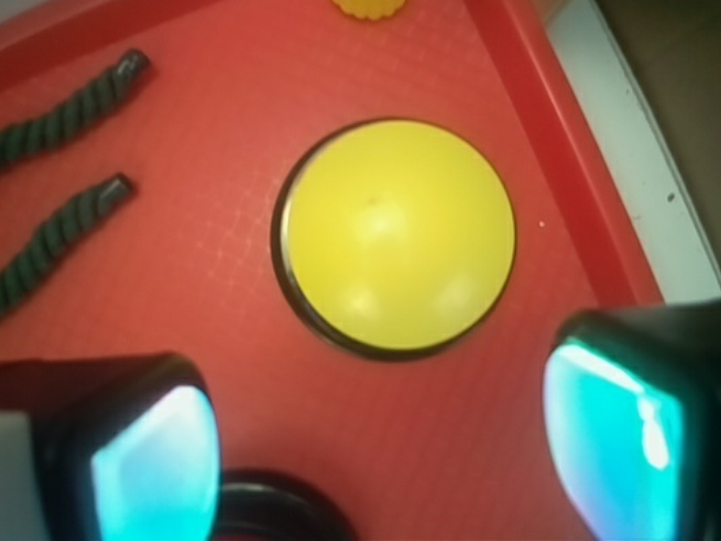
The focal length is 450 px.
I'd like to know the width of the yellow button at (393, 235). 7.1 cm
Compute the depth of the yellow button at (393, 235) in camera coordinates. 13.2 cm
